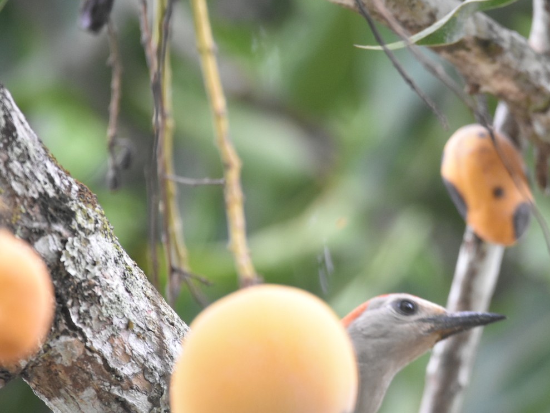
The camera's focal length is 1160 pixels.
> Give me a length estimate for the mango with dark spot.
0.064 metres.
> Compute the depth of the mango with dark spot in camera coordinates.
0.588 metres.
> How wide is the mango with dark spot, for grasping purposes?
0.040 metres.
